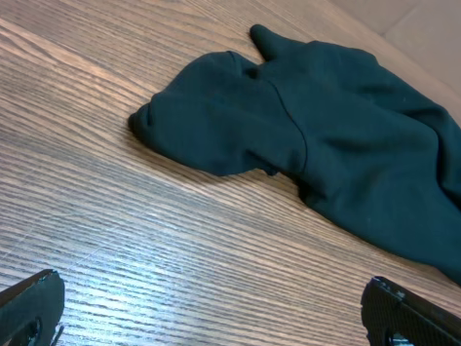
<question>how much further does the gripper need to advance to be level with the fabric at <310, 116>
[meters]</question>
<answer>In the gripper's forward direction, the gap from the tips to the fabric at <310, 116> measures 0.163 m.</answer>
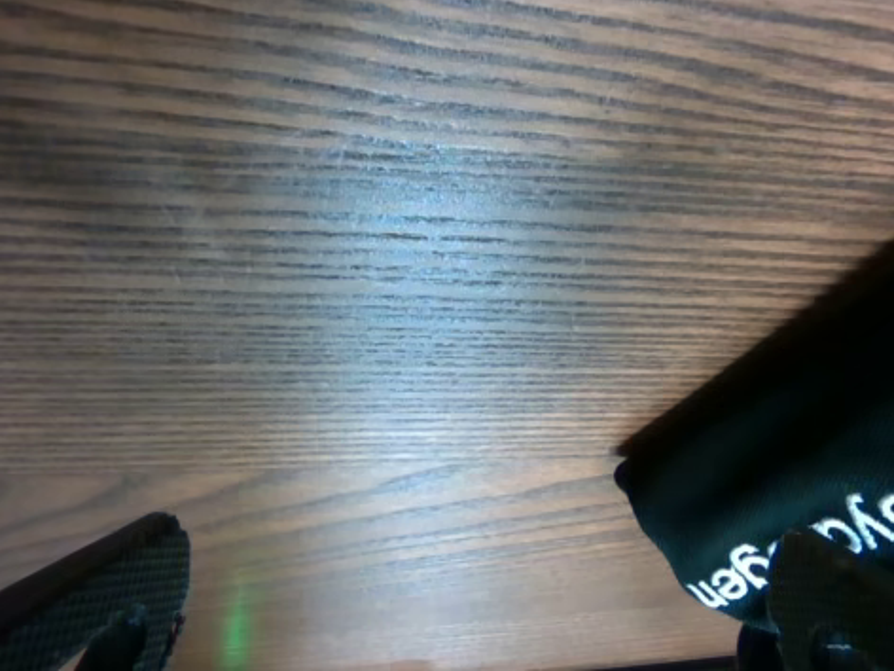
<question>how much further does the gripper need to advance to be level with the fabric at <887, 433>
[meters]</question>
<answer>In the gripper's forward direction, the gap from the tips to the fabric at <887, 433> measures 0.031 m.</answer>
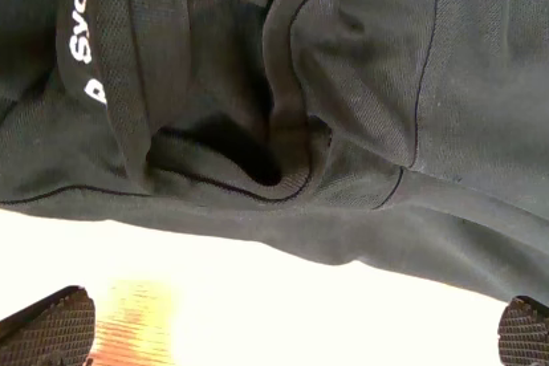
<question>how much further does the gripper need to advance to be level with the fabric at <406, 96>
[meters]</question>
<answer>In the gripper's forward direction, the gap from the tips to the fabric at <406, 96> measures 0.120 m.</answer>
